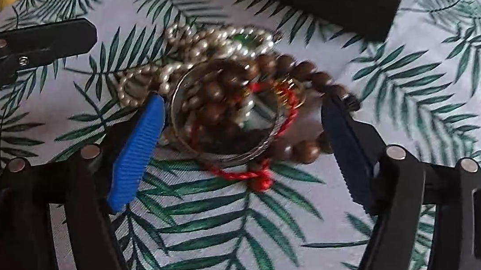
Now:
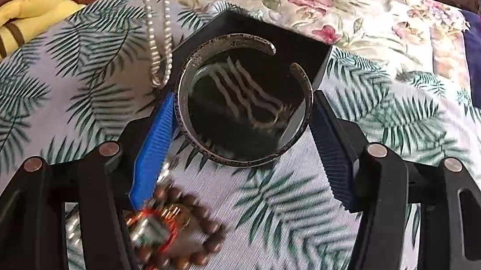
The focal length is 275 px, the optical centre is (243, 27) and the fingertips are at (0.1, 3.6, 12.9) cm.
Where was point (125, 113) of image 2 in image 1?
out of view
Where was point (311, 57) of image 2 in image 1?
out of view
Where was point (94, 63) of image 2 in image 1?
out of view
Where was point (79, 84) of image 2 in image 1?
out of view
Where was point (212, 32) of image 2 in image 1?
out of view
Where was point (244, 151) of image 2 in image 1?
[351, 26]
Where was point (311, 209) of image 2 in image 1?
[428, 83]
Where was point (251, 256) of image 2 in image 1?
[383, 134]
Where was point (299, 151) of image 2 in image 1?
[405, 29]
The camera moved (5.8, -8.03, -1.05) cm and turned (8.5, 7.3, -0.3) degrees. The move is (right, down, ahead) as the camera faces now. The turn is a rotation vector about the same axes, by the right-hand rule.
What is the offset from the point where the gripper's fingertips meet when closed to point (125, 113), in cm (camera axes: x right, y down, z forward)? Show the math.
In image 1: out of view, so can't triangulate
Depth by eye ≈ 25.1 cm
Right of the camera ≈ -12.0 cm
Down from the camera ≈ 8.7 cm
From the fingertips = (right, down, depth) - fingertips = (-12.0, 8.7, 25.1) - (0.1, 3.6, 12.9) = (-12.1, 5.1, 12.2) cm
Between the fingers? no
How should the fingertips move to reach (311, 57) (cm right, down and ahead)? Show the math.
In image 1: out of view, so can't triangulate
Depth by eye ≈ 27.0 cm
Right of the camera ≈ 6.9 cm
Down from the camera ≈ 3.0 cm
From the fingertips = (right, down, depth) - fingertips = (6.9, 3.0, 27.0) - (0.1, 3.6, 12.9) = (6.8, -0.6, 14.1) cm
Between the fingers? no
